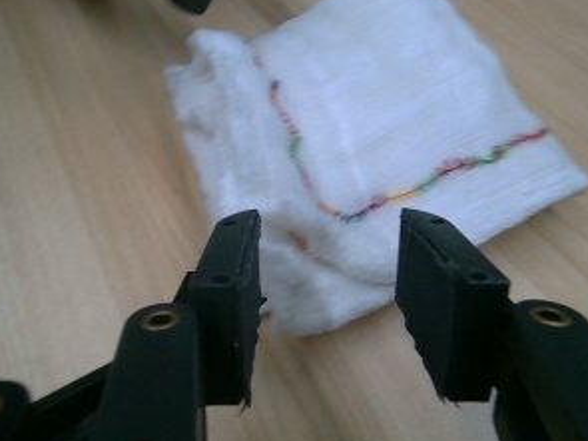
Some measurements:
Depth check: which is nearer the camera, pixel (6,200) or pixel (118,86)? Closer: pixel (6,200)
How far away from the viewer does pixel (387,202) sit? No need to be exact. Roughly 15 cm from the viewpoint.
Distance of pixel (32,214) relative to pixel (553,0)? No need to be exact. The distance is about 30 cm.
